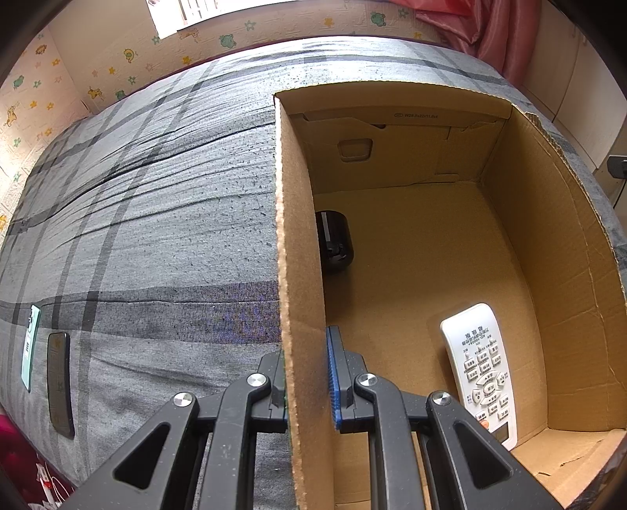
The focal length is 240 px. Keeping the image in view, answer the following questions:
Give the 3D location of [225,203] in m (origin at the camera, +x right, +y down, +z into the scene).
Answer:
(-0.092, -0.074, 0.247)

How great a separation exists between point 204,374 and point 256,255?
0.369ft

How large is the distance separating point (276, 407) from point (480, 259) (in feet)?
0.693

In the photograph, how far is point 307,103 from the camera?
0.142 meters

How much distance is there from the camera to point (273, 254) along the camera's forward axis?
0.211 metres

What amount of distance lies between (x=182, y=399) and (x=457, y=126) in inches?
10.21

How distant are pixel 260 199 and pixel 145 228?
0.157m

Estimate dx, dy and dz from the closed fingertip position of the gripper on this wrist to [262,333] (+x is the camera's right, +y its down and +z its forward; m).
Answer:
(-0.036, 0.014, 0.051)

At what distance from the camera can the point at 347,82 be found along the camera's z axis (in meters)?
0.128

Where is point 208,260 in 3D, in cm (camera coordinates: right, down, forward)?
(-9.6, -1.0, 21.7)

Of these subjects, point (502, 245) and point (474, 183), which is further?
point (474, 183)

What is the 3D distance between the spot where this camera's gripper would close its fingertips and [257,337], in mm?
66

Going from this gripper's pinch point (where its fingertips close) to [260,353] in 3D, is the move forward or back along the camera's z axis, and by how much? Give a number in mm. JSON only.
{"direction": "forward", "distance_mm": 44}

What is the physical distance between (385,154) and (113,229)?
1.183ft

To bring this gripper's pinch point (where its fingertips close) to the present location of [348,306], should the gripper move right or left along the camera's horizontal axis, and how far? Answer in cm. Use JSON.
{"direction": "right", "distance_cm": 3.1}

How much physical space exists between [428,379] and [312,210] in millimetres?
147

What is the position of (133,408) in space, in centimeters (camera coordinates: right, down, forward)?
(-16.8, 13.1, 15.6)

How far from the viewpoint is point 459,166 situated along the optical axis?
0.199 m

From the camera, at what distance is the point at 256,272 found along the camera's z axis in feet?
0.673

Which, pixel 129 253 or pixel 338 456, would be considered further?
pixel 129 253

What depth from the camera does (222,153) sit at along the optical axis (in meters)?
0.291

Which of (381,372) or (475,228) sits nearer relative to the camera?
(381,372)

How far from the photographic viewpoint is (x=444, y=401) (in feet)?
0.205

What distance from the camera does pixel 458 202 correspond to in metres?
0.210

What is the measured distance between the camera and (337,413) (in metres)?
0.071

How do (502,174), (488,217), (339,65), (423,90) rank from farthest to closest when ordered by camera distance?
(339,65) → (488,217) → (502,174) → (423,90)

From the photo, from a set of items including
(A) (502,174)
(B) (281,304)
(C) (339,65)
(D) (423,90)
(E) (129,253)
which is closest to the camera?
(B) (281,304)
